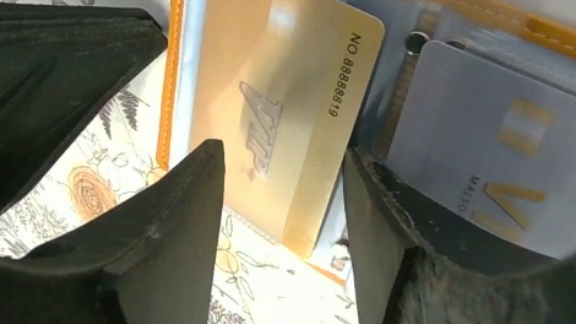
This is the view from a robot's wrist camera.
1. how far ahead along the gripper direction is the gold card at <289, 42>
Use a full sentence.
Only counting the approach direction, the gold card at <289, 42> is forward of the fingertip plane by 0.8 in.
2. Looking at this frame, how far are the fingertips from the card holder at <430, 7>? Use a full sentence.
The card holder at <430, 7> lies roughly 2.2 in from the fingertips.
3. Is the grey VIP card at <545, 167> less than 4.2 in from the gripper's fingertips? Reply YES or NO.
YES
